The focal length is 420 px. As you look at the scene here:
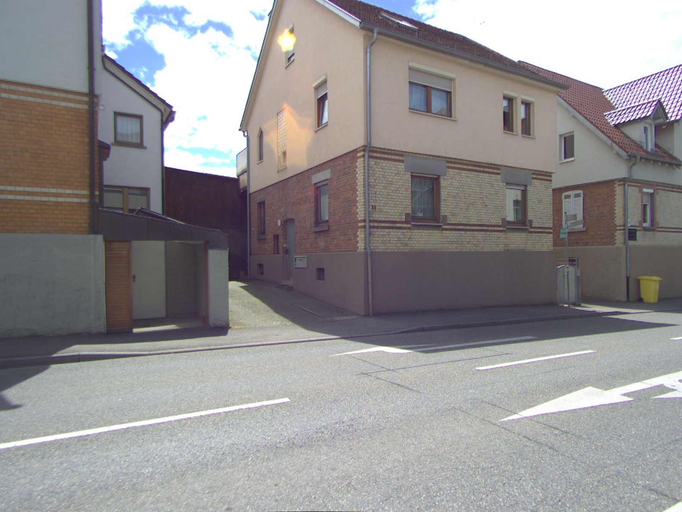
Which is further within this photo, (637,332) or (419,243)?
(419,243)

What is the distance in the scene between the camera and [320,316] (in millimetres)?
10733

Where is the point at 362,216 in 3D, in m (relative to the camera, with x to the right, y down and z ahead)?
(0.57, -1.04, 11.50)

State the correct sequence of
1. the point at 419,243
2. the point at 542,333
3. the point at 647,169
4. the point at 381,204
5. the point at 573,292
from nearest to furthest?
the point at 542,333 → the point at 381,204 → the point at 419,243 → the point at 573,292 → the point at 647,169

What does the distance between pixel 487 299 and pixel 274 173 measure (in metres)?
8.96

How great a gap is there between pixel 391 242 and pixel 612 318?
6.47 meters

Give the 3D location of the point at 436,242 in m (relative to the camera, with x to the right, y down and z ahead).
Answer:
(2.88, -0.38, 12.96)

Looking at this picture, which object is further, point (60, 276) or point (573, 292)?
point (573, 292)

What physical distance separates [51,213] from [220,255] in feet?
10.9

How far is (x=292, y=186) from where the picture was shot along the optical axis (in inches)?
595

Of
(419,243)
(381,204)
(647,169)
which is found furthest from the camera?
(647,169)

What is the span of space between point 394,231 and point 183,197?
11.5 metres

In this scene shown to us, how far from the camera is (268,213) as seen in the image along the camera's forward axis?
17.1 m

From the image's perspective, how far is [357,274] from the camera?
1149 cm

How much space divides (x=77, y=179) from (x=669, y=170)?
24.5 m

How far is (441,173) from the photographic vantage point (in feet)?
42.9

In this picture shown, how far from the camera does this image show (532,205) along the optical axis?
15.5 meters

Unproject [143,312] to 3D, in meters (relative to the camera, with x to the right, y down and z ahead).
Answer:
(-5.04, 1.37, 10.45)

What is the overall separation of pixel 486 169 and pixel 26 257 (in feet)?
42.2

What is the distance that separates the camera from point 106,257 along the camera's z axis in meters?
8.23

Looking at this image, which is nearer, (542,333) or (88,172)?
(88,172)

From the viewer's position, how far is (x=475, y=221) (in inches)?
546

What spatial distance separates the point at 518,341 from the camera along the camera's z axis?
26.5ft
